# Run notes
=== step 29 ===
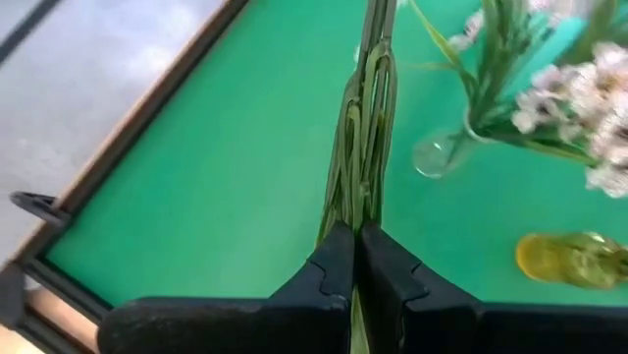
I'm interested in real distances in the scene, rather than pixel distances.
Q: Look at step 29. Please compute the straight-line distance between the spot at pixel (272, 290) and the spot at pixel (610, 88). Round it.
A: Around 15 in.
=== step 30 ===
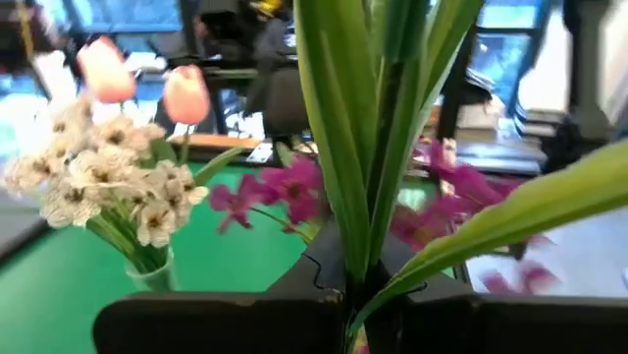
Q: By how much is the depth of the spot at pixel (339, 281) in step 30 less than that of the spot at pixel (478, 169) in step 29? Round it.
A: 16 in.
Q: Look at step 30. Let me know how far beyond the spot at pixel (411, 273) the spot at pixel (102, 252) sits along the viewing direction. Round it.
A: Around 19 in.
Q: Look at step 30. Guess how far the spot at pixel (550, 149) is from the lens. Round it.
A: Around 26 in.
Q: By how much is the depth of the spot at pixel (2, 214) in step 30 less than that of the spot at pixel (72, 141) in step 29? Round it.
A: 28 in.
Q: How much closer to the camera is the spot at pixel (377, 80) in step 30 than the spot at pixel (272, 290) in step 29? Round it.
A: 14 in.
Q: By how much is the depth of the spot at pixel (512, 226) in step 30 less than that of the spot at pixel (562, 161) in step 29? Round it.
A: 16 in.
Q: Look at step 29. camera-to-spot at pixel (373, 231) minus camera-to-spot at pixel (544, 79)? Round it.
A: Around -5 in.
